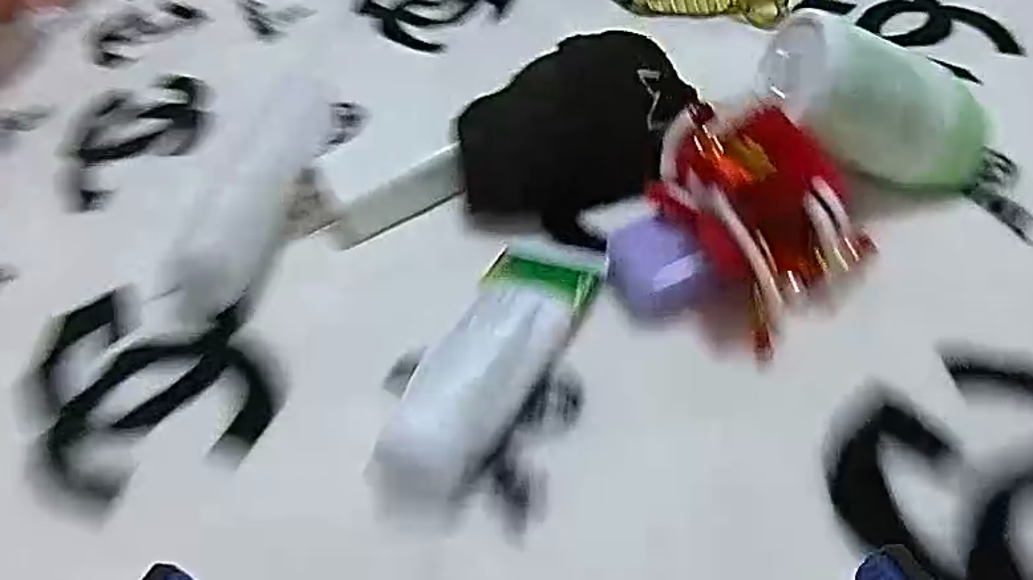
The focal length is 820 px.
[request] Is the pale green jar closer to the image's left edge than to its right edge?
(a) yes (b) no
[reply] (b)
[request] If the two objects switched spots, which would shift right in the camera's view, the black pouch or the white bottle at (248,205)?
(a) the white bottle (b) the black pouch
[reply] (a)
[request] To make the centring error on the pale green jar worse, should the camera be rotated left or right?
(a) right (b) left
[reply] (b)
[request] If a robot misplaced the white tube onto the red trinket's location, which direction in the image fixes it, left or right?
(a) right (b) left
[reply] (b)
